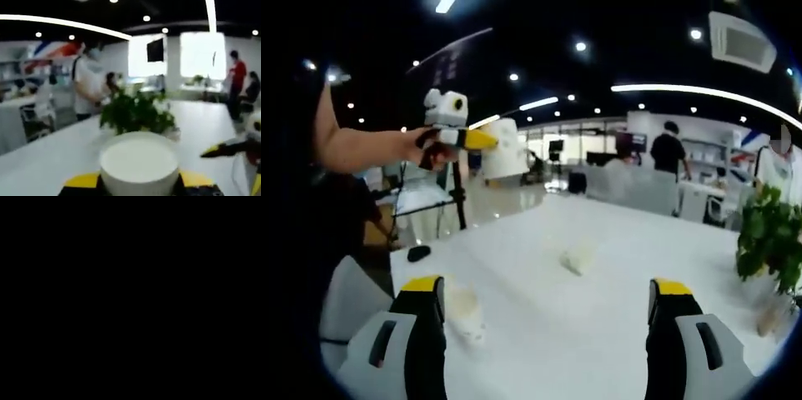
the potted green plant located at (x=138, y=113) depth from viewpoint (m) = 0.7
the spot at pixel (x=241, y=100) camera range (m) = 2.3
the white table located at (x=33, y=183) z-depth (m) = 0.5
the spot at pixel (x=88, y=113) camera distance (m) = 1.5
